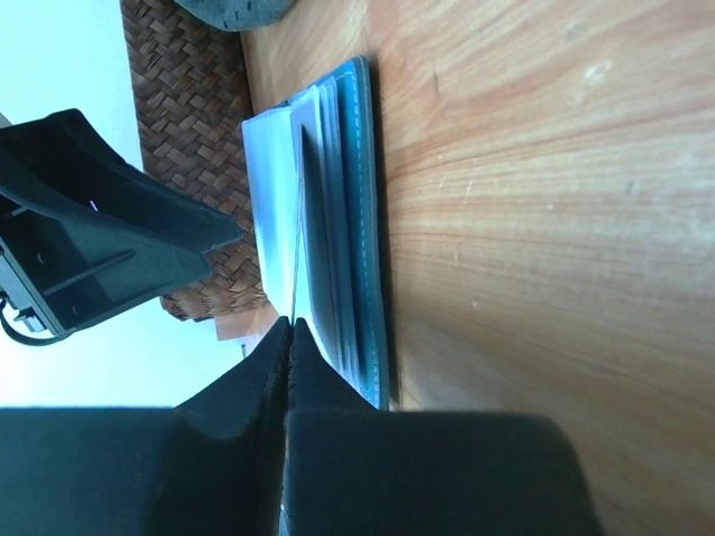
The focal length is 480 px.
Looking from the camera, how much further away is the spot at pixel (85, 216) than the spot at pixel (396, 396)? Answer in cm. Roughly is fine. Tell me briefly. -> About 6 cm further away.
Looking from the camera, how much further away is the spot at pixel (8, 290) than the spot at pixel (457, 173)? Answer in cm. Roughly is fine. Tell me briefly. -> About 12 cm further away.
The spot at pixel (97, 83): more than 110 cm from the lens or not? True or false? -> false
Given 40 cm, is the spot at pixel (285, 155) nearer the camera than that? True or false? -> true
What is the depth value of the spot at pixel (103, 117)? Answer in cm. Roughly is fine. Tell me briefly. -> It's 81 cm away.
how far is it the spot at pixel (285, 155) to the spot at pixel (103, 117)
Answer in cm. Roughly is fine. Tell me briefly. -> 78 cm or so.
